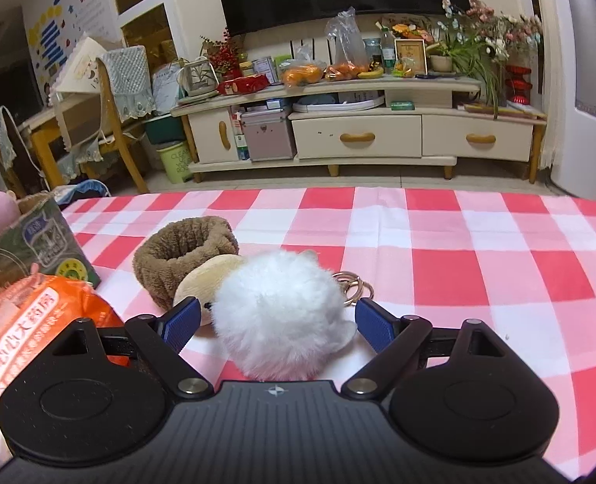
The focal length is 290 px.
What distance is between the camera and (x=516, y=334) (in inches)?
5.37

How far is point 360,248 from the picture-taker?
0.225 m

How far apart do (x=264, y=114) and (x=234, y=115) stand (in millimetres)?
165

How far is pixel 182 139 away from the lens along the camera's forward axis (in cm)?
138.7

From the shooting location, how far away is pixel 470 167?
3.716 feet

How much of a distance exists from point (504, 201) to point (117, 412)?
0.327 m

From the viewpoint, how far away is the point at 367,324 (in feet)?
0.392

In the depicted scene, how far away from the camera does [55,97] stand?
94.1 cm

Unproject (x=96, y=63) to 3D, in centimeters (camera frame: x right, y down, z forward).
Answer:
(-102.9, -93.2, 102.6)

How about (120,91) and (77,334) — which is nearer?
(77,334)

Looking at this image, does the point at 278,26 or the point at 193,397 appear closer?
the point at 193,397

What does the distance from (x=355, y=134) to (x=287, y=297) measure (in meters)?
1.094

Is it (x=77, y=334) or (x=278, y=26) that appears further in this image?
(x=278, y=26)

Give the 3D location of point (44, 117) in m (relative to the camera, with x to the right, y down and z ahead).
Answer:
(-1.343, -0.671, 1.003)

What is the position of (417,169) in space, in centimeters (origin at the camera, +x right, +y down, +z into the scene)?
(53.3, -31.7, 118.6)

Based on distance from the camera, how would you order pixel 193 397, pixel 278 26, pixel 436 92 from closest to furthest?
pixel 193 397 < pixel 436 92 < pixel 278 26

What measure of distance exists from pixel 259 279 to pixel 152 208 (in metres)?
0.288

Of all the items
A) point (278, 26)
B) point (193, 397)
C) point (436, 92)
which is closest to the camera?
point (193, 397)

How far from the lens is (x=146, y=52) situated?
1390 mm

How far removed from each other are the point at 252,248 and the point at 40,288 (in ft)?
0.558

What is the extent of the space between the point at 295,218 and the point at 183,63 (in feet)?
5.074

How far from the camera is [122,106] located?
1.170m

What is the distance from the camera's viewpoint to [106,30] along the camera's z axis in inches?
51.46
